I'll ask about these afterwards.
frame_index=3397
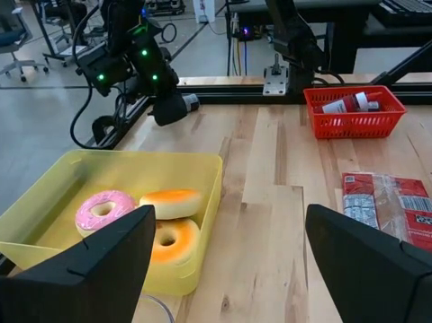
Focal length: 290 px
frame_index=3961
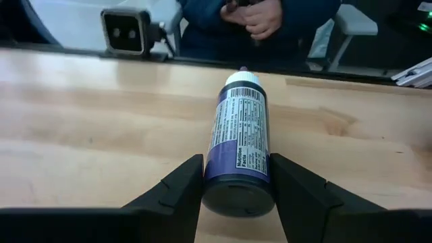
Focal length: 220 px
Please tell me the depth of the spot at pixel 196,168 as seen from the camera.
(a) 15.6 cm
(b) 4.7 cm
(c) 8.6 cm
c
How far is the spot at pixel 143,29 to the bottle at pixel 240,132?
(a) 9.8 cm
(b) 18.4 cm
b
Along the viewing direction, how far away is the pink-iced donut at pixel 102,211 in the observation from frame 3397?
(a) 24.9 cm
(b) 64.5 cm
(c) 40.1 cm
c
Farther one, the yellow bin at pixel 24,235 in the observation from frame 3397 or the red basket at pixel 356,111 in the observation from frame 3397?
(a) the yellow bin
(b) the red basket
b
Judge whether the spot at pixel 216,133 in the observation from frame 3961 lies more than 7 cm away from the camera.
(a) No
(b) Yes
b
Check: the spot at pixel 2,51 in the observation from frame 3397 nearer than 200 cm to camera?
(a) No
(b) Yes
a
